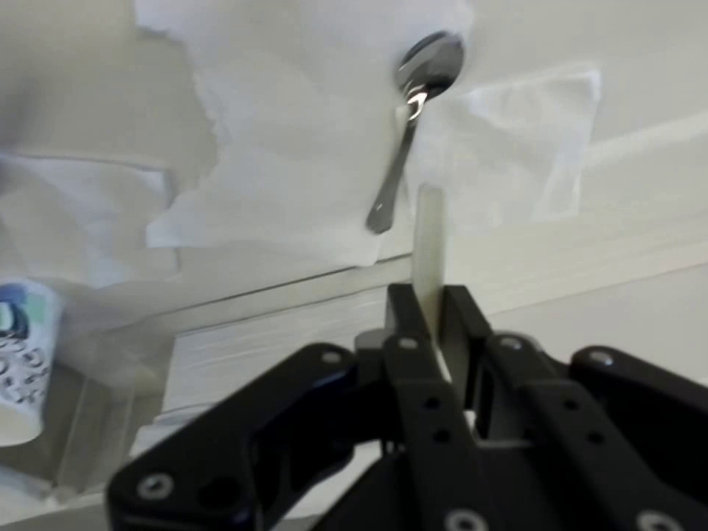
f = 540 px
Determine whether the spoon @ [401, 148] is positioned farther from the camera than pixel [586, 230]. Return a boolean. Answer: false
